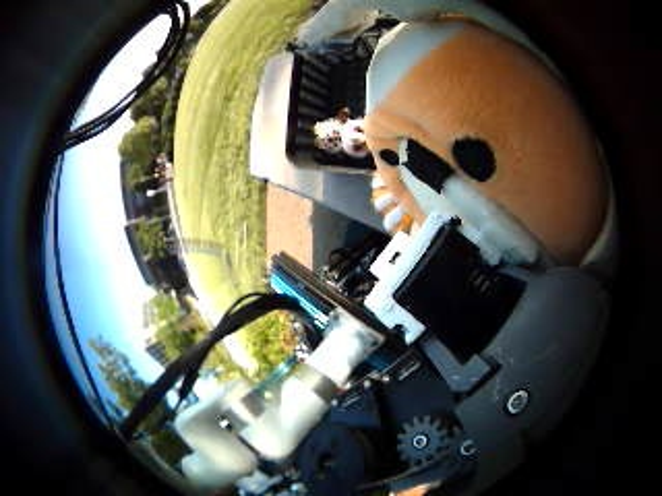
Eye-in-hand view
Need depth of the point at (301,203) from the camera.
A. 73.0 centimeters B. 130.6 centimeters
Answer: B.
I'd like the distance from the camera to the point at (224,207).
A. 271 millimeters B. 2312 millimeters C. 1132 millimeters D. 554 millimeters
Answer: B.
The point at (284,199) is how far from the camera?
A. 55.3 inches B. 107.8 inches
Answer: A.
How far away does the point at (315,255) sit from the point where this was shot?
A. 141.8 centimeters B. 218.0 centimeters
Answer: A.
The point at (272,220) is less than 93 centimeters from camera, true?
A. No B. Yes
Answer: A.
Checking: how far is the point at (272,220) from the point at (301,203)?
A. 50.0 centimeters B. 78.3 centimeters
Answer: A.
